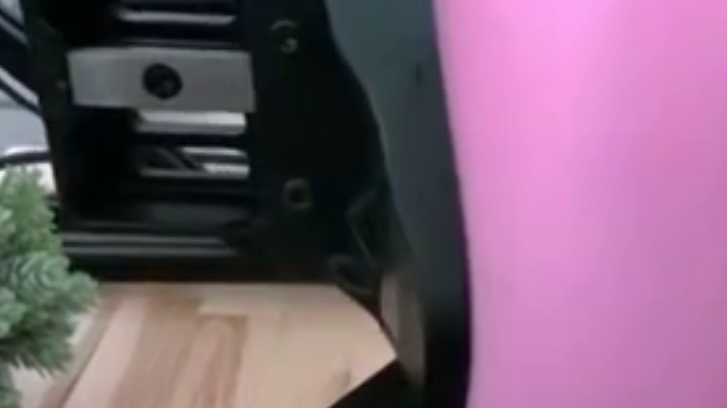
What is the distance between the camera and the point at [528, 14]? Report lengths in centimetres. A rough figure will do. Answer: approximately 7 cm
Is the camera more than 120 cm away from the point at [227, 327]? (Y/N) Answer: N
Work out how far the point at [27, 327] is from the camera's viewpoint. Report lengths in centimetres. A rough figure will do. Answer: approximately 37 cm
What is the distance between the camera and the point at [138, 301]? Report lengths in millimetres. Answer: approximately 505 mm
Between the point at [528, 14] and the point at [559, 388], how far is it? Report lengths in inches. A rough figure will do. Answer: approximately 1 in
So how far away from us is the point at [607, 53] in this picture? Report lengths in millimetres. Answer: approximately 62 mm
